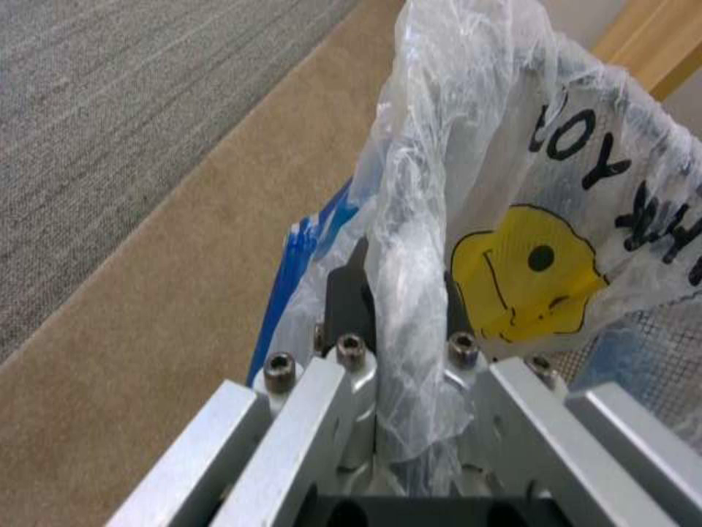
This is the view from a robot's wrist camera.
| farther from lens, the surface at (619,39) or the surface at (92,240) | the surface at (619,39) |
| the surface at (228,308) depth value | 52.7cm |
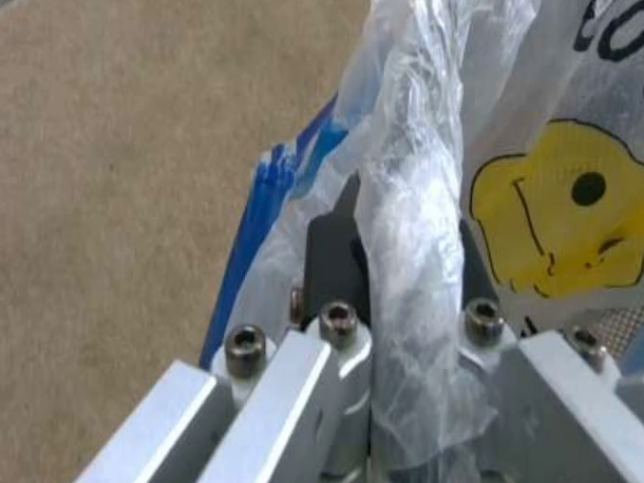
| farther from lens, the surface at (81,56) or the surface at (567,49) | the surface at (81,56) |
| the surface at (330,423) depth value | 8.7cm |
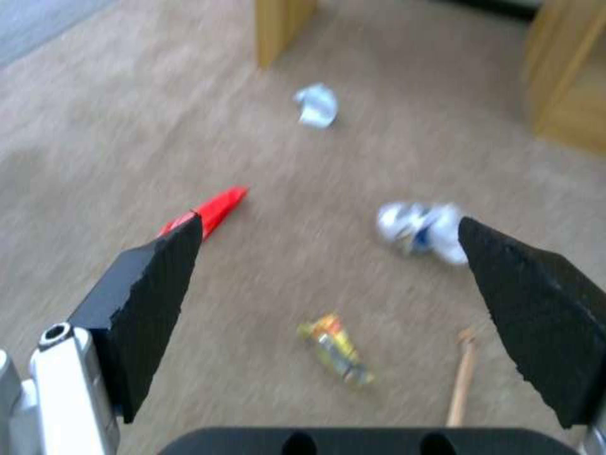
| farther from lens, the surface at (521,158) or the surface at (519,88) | the surface at (519,88) |
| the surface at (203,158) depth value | 61.1cm |
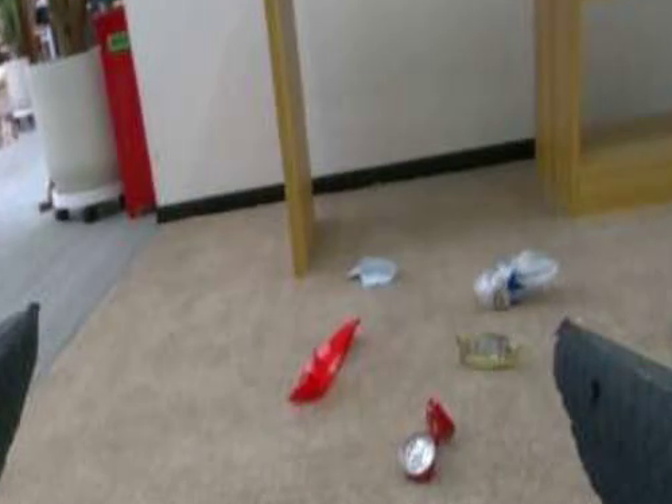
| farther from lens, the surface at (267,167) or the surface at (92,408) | the surface at (267,167) |
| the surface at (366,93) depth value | 220.0cm |
